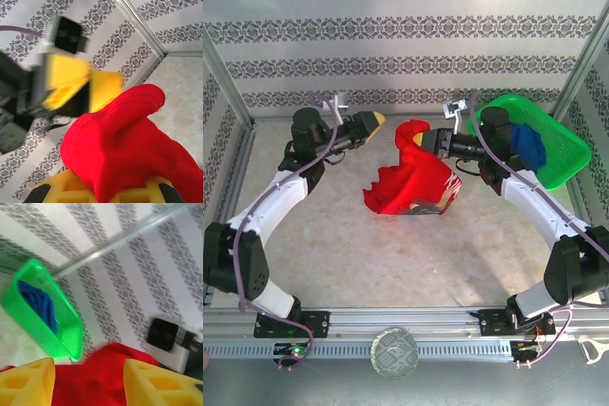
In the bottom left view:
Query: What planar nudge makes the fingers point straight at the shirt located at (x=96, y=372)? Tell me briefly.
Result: Slide 1 centimetre to the right and 4 centimetres down.
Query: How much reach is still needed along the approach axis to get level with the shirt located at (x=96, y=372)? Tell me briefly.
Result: Something like 3 centimetres.
